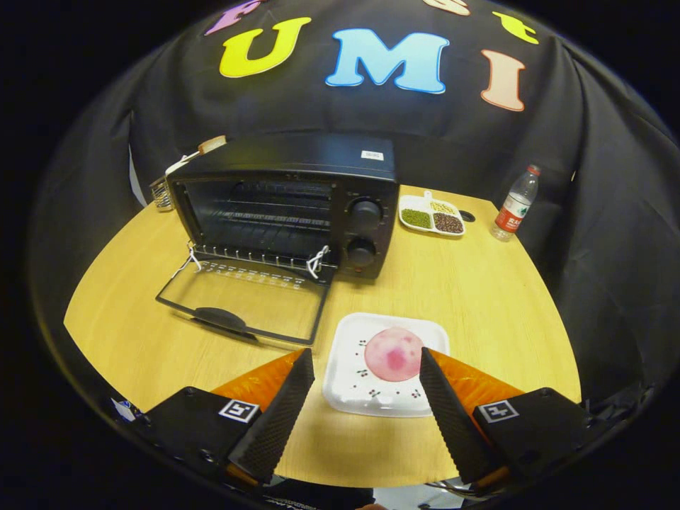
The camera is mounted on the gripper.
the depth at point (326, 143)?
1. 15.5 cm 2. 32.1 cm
2
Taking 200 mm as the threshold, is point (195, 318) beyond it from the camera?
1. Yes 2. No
1
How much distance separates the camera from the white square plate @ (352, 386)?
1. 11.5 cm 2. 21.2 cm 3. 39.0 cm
2
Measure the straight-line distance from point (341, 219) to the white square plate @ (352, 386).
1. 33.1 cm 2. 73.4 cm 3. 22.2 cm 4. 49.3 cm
3
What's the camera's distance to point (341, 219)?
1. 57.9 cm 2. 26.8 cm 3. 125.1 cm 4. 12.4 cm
2
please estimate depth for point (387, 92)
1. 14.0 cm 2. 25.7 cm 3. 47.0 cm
3
